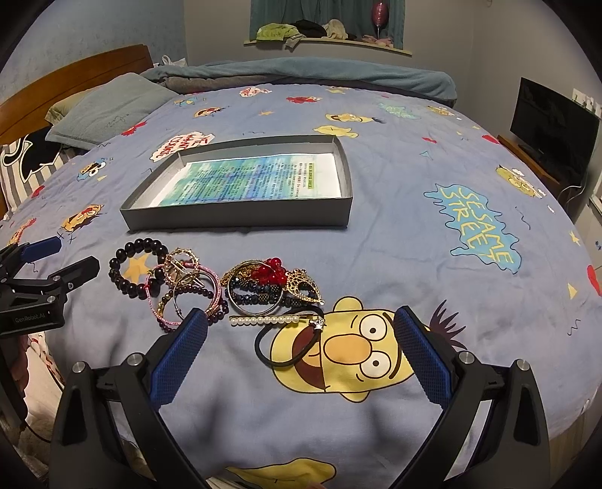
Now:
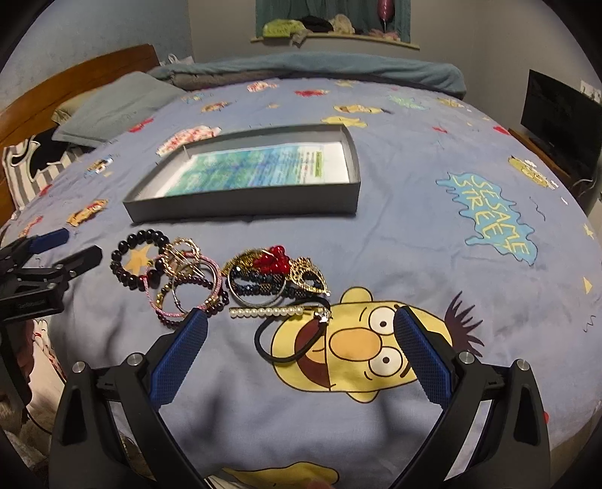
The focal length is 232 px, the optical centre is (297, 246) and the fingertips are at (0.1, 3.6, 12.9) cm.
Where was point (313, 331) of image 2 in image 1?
[309, 338]
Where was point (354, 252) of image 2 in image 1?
[347, 264]
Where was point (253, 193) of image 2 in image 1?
[249, 205]
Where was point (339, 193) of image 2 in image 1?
[332, 207]
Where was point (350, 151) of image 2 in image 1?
[342, 162]
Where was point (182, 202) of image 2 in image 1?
[180, 212]
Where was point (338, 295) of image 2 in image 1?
[331, 304]
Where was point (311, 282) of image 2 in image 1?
[306, 292]
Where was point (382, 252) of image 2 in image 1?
[372, 264]
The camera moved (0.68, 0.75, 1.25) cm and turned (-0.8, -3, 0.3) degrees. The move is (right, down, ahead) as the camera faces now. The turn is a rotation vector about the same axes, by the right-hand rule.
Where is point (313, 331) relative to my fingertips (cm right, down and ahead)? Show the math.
Match in image 1: (309, 338)
Lens distortion: small
Without the rotation = (309, 338) rotated by (0.8, 3, -0.3) degrees = (322, 335)
Parallax in x = 322 - 313 = 9 px, too small to triangulate
Depth ≈ 15.9 cm
Right of the camera ≈ 1.2 cm
Down from the camera ≈ 6.1 cm
Offset = (right, down, depth) - fingertips = (1.2, 6.1, 15.9) - (0.1, 3.6, 12.9) = (1.1, 2.5, 3.0) cm
Between the fingers? no
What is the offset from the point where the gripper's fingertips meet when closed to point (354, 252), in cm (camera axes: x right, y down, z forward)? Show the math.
Match in image 1: (347, 264)
Lens distortion: small
Without the rotation = (347, 264) rotated by (0.8, 3, -0.3) degrees = (360, 261)
Parallax in y = 261 - 252 = 9 px, too small to triangulate
Depth ≈ 19.1 cm
Right of the camera = (x - centre x) · depth / focal length = (354 - 297) · 19.1 / 232 = 4.7 cm
Down from the camera = (y - centre y) · depth / focal length = (252 - 246) · 19.1 / 232 = 0.5 cm
Offset = (right, down, depth) - fingertips = (4.7, 0.5, 19.1) - (0.1, 3.6, 12.9) = (4.6, -3.1, 6.2) cm
Between the fingers? no
